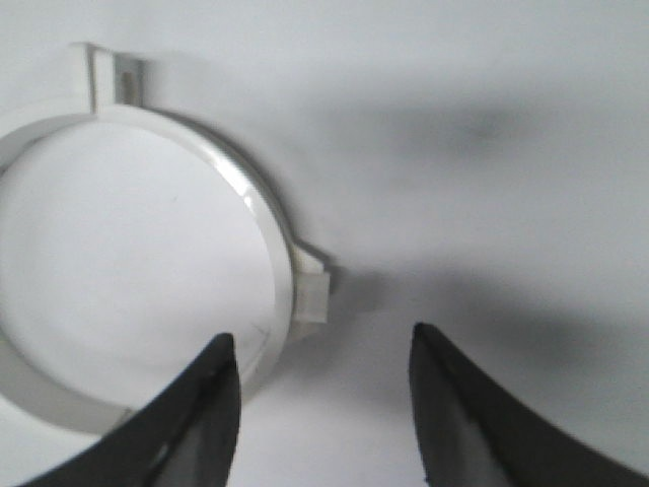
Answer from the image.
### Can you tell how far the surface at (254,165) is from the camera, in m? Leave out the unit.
0.166

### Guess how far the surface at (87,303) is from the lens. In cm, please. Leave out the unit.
17.5

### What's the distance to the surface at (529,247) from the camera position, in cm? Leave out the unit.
16.9

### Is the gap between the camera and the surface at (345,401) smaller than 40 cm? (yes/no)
yes

